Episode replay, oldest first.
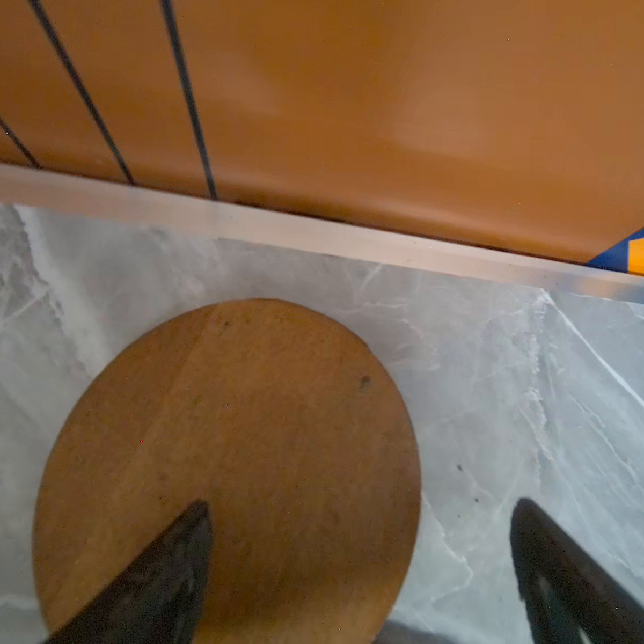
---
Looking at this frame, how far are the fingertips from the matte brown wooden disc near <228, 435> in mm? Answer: 47
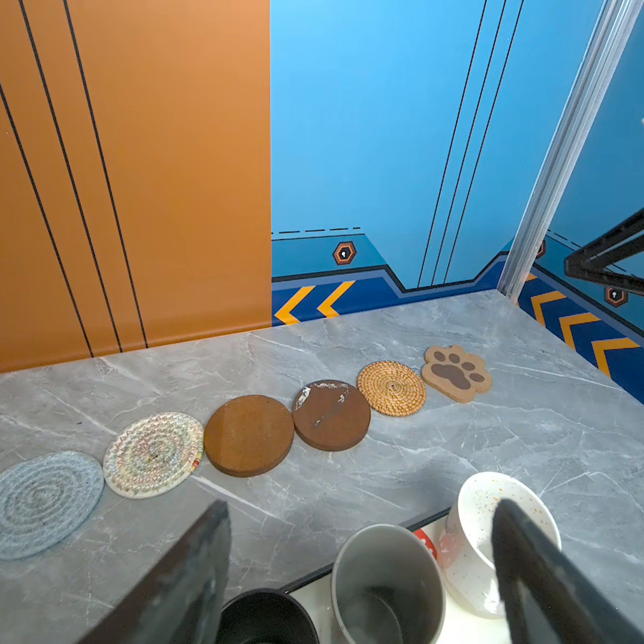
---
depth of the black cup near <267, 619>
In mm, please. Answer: 271
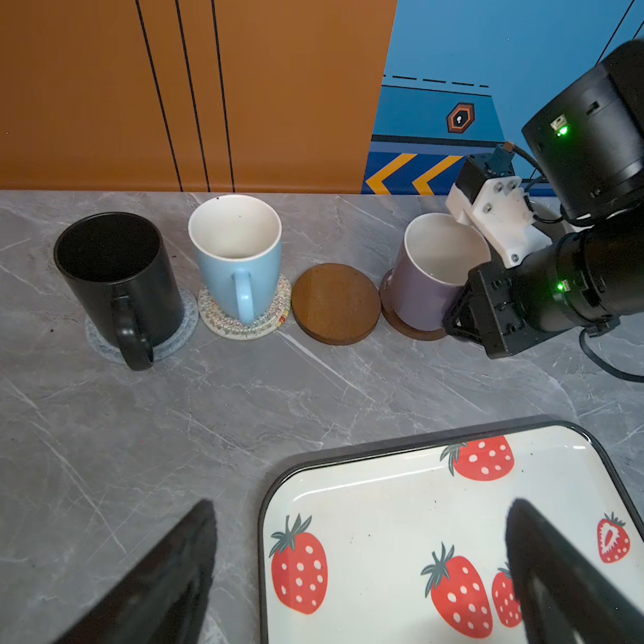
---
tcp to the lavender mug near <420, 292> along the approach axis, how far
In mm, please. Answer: 262
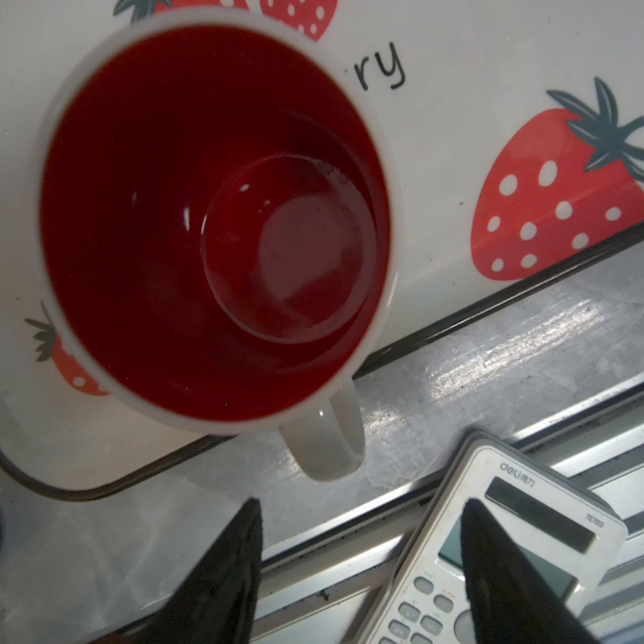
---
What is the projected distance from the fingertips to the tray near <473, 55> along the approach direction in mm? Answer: 114
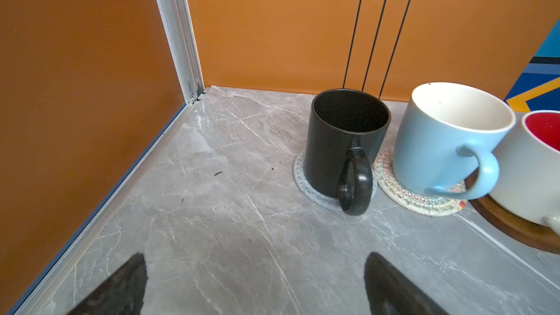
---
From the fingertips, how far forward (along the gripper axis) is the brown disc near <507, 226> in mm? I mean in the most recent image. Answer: 108
